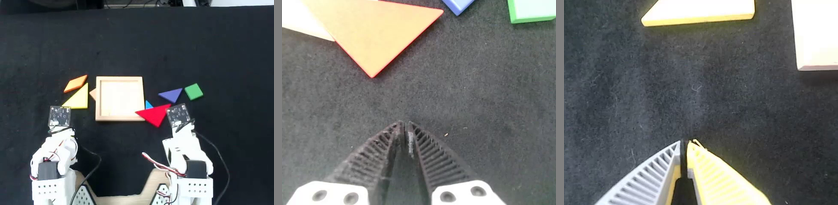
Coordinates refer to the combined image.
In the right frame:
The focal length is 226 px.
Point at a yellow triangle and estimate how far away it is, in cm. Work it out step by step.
Location: (700, 10)
Opposite edges: (647, 12), (754, 4)
Span in pixels = √((754 - 647)² + (12 - 4)²) = 107 px
True span ≈ 6.4 cm
Depth = focal length · true span / span in pixels = 226 · 6.4 / 107 = 13.5 cm
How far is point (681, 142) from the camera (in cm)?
13.0
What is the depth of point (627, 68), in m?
0.137
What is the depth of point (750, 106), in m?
0.131
